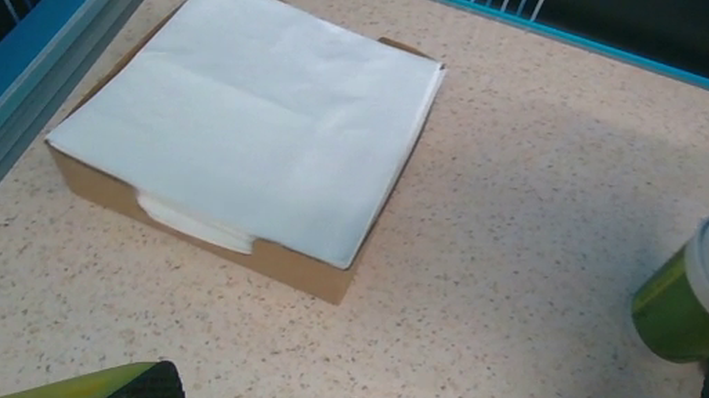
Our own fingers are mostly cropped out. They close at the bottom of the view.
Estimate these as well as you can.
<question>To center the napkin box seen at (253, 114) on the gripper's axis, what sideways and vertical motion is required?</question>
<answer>13.3 centimeters to the left / 4.7 centimeters down</answer>
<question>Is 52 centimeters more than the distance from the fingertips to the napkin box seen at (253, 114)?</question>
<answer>Yes</answer>
